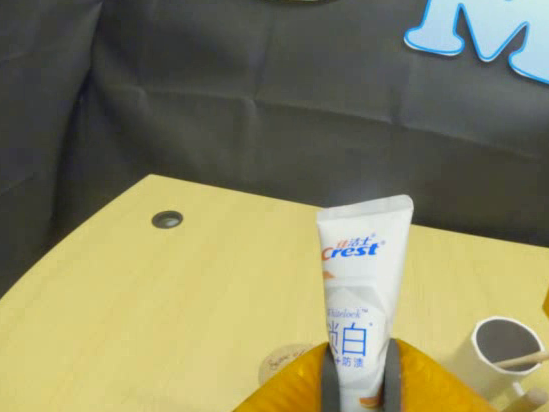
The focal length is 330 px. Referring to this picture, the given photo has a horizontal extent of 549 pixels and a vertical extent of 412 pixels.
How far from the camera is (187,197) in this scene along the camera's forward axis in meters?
0.669

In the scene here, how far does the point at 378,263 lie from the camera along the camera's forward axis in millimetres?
107

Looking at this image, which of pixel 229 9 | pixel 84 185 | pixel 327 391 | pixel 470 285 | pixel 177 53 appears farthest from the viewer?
pixel 84 185

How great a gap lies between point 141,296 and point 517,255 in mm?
703

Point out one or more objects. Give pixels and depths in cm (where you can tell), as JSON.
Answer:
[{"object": "toothbrush", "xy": [536, 358]}, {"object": "desktop", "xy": [121, 323], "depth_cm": 33.7}]

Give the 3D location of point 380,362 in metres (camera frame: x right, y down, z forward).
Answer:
(0.036, 0.066, 0.100)

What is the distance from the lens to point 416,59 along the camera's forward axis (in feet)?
1.884

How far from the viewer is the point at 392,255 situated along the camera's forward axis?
4.21 inches

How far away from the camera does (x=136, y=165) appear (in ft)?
2.962

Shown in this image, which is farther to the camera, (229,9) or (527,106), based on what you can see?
(229,9)

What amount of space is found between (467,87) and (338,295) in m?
0.669

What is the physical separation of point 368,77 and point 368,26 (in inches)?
5.47

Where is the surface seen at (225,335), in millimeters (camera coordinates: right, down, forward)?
(-64, 166, 341)

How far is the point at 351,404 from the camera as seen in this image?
0.094 m

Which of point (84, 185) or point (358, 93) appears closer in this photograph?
point (358, 93)

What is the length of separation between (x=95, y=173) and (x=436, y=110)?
1036 millimetres

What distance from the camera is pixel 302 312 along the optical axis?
0.383m

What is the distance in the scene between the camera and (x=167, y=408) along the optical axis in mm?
243
